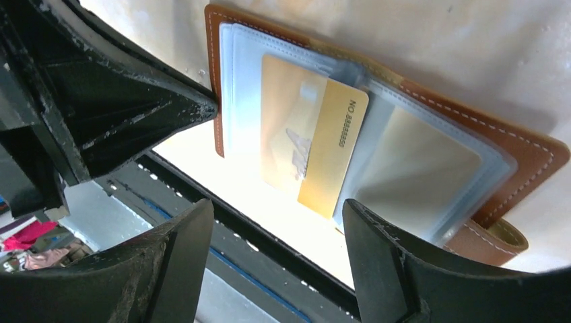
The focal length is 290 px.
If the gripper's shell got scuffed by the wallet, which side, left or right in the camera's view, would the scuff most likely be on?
Right.
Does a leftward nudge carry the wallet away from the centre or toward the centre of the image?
Toward the centre.
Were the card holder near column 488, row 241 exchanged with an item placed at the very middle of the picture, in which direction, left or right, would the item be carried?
Right.
